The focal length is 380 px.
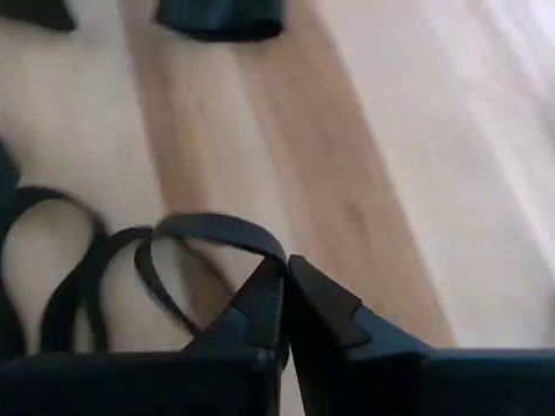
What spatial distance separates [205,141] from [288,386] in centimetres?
9.6

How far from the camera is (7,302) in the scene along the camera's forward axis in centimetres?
12.8

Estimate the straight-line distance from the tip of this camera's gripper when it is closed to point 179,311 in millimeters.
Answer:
48

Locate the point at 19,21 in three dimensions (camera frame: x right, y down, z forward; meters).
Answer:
(-0.116, -0.084, 0.160)

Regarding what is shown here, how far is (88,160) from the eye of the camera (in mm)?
145

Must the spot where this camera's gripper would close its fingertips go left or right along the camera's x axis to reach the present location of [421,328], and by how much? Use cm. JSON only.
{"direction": "right", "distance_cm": 4.7}

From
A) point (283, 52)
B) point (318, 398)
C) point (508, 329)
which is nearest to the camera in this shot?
point (318, 398)

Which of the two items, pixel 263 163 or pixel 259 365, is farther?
pixel 263 163

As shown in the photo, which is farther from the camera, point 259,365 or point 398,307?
point 398,307

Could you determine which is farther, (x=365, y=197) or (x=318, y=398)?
(x=365, y=197)

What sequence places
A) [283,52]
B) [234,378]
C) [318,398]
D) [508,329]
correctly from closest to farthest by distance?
[234,378], [318,398], [508,329], [283,52]

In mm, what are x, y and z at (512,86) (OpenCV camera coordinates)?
(97, -51, 162)

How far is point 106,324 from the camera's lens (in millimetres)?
130

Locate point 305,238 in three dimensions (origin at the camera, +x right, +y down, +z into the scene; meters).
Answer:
(0.010, 0.011, 0.142)

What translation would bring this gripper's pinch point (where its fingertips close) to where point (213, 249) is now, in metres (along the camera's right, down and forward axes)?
(-0.027, -0.003, 0.028)

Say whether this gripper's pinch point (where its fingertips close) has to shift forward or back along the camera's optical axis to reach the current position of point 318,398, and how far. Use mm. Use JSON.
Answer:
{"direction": "back", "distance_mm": 37}

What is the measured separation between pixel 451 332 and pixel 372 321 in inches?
3.29

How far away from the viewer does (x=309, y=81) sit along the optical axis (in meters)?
0.16

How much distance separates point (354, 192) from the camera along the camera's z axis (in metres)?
0.15

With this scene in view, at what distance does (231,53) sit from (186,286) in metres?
0.10

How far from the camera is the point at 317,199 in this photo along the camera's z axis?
0.15 metres

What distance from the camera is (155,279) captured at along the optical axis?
5.31 inches

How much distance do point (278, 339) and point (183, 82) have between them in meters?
0.13

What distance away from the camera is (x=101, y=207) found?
141 mm

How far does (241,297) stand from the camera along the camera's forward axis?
77mm

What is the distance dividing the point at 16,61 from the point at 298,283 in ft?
0.52

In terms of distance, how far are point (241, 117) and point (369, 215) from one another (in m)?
0.06
